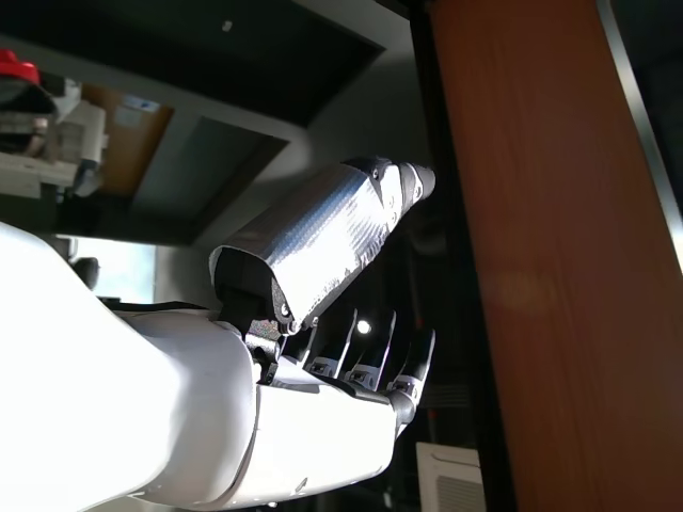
### Which lies at the greater depth: the point at x=486, y=342 or the point at x=34, y=109?
The point at x=34, y=109 lies farther out.

### what depth is the point at x=463, y=234 at
Round it.
It's about 0.68 m away.

### Please report the distance between the lens and the point at x=571, y=301. Round it.
Looks like 0.53 m.

### Tell me: the point at x=355, y=43 or the point at x=580, y=192, which is nearer the camera?
Closer: the point at x=580, y=192

### depth from camera for the point at x=506, y=104
Round it.
It's 0.65 m away.

### how far between the point at x=355, y=43 and the point at x=580, y=192
Round it.
I'd say 2.29 m.

